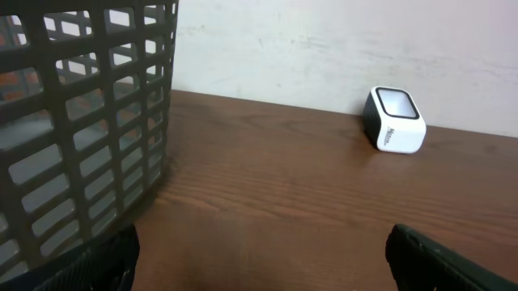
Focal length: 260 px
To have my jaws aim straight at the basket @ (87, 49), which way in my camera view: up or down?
up
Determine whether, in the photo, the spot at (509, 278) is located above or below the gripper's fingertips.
below
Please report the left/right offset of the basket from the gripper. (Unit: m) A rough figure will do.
left by 0.10 meters
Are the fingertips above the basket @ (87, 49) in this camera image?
no
